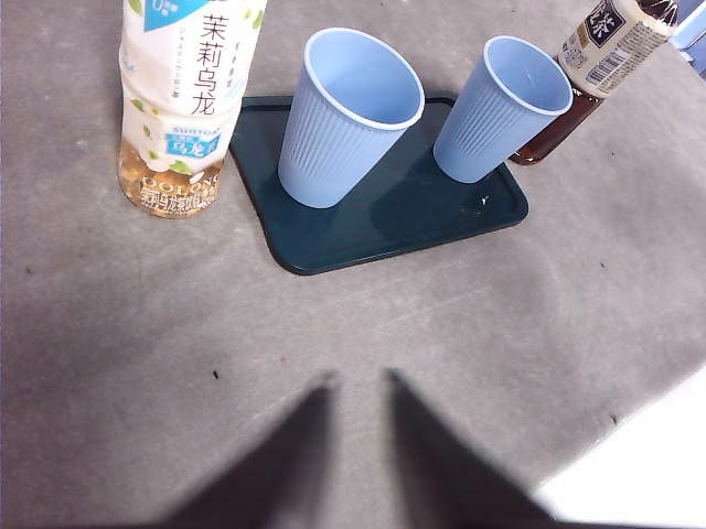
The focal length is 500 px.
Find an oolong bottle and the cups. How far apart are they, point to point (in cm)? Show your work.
Oolong bottle: pixel (182, 100), depth ≈ 24.9 cm
Cups: pixel (349, 116), depth ≈ 29.4 cm
Gap across the image ≈ 8.1 cm
Depth gap = 29.4 − 24.9 = 4.5 cm
Straight-line distance = √(gap across the image² + depth gap²) = √(8.1² + 4.5²) = 9.3 cm
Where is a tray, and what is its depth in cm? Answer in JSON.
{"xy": [408, 208], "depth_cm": 43.0}
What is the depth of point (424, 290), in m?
0.400
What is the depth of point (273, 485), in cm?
7.5
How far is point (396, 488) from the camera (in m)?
0.314
